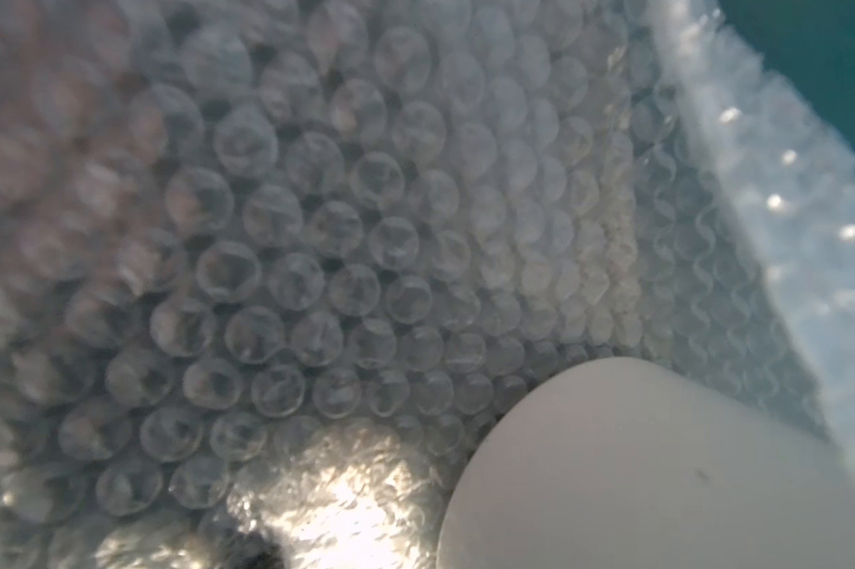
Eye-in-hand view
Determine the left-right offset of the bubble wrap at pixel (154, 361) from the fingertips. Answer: left: 5 cm
